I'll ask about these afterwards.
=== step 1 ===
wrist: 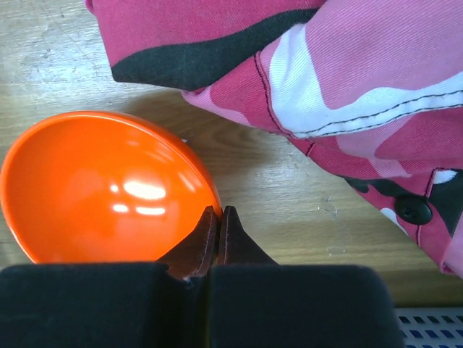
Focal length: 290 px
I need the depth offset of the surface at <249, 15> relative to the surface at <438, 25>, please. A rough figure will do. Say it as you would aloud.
three centimetres
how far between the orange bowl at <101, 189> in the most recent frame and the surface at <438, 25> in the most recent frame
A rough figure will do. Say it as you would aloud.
seventeen centimetres
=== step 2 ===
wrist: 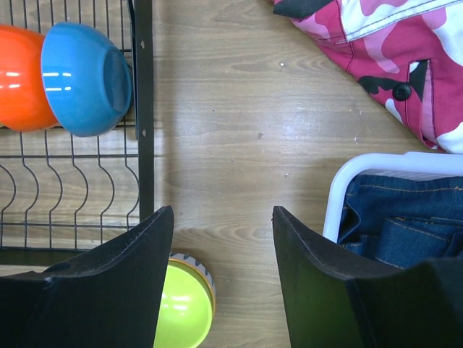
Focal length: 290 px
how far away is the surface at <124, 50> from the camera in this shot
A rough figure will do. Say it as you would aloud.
thirty-six centimetres
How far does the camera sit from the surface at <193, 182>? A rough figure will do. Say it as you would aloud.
thirty-seven centimetres
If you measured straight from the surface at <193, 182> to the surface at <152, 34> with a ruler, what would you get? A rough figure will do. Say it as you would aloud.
eighteen centimetres
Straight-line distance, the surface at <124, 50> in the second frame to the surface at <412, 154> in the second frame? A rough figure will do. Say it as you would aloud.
thirty-five centimetres
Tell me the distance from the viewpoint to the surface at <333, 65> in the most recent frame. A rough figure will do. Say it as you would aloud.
thirty-four centimetres
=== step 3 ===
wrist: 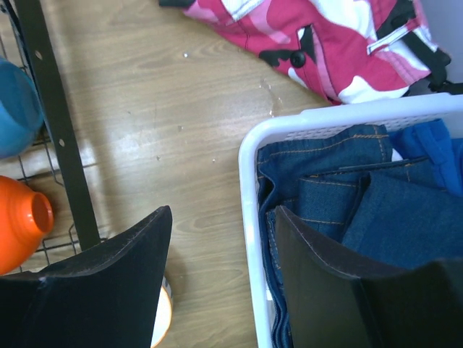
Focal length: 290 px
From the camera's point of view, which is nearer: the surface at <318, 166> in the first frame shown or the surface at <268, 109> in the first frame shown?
the surface at <268, 109> in the first frame shown
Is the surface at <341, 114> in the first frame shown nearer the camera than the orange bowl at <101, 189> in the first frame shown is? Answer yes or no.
yes
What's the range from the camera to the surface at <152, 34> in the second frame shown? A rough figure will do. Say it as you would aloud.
thirty-three centimetres
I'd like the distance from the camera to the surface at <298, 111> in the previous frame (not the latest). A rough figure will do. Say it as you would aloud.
thirty-five centimetres
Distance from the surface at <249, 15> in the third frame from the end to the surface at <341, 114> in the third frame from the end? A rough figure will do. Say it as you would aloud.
five centimetres
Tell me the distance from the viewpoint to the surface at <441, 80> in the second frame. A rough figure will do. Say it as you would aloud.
twenty-nine centimetres
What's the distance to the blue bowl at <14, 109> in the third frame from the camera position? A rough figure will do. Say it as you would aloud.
twenty-nine centimetres
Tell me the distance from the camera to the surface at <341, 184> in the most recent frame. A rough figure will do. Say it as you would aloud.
twenty-seven centimetres
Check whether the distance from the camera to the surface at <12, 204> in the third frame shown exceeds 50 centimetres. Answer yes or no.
no
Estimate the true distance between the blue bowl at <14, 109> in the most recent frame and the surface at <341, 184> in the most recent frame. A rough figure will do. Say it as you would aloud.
thirty-three centimetres
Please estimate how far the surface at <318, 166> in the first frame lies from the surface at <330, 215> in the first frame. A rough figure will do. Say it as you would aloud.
four centimetres
